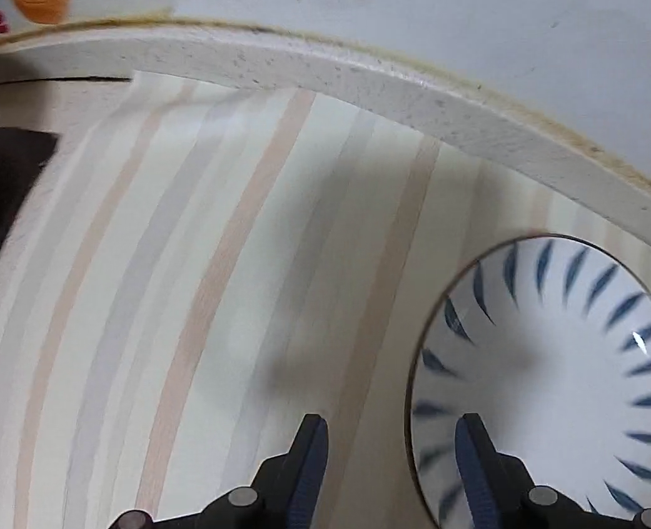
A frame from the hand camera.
**How much distance separates the camera from the point at x=397, y=208?**
Close to 8.1 inches.

**Give a pixel on the striped worktop, and its distance along the optical axis in inches. Write "unknown" for anything that's not in the picture.**
x=198, y=273, 7.5 inches

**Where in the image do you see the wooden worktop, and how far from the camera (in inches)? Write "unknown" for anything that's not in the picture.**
unknown

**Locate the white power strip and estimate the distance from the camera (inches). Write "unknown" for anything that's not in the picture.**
unknown

